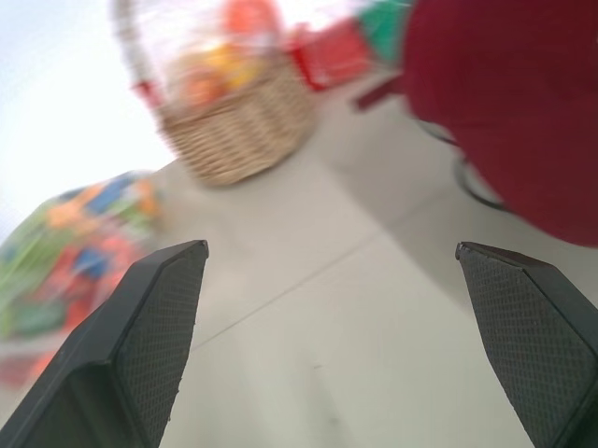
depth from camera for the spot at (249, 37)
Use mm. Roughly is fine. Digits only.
459
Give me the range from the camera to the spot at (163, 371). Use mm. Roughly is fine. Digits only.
72
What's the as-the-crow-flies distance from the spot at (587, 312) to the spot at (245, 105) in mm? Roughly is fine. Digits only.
431
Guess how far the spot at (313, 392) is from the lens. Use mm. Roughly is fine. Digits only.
250
